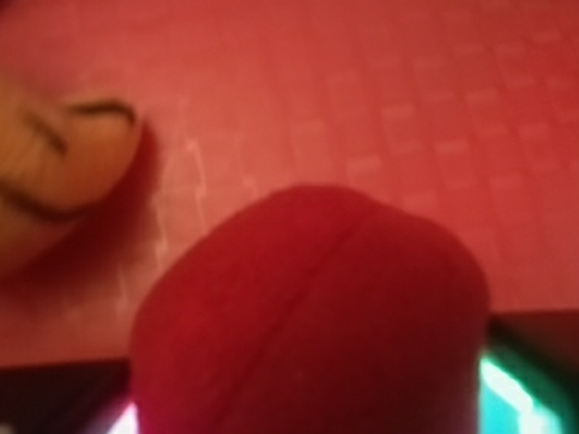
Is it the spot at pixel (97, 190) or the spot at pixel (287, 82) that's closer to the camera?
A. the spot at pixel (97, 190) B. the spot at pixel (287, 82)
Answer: A.
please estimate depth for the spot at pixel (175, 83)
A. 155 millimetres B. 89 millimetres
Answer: B.
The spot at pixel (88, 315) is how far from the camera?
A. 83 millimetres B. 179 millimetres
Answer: A.
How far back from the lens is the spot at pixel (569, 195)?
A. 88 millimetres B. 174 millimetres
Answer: A.
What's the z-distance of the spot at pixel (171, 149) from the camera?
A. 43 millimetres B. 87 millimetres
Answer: B.
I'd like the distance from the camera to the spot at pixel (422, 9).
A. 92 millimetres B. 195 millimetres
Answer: A.
